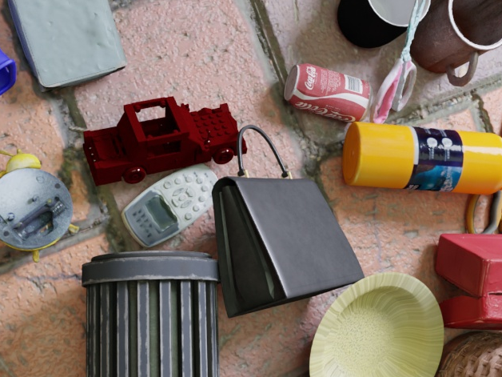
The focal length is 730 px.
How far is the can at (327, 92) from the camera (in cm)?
87.3
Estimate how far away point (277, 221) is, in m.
0.75
